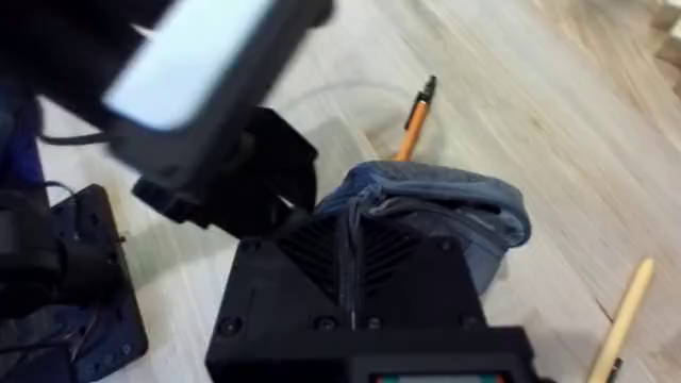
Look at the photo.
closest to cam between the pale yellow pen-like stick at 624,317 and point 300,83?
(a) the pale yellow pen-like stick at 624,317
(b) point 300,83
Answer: a
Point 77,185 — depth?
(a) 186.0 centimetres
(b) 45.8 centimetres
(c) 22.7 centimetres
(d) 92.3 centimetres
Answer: b
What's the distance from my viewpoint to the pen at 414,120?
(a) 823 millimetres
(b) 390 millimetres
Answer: b
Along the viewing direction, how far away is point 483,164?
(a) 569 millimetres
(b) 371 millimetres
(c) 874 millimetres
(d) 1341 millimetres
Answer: b
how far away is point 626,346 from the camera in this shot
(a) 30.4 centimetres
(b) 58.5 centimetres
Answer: a
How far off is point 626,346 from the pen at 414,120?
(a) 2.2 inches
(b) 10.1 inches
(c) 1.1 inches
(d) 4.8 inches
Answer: b
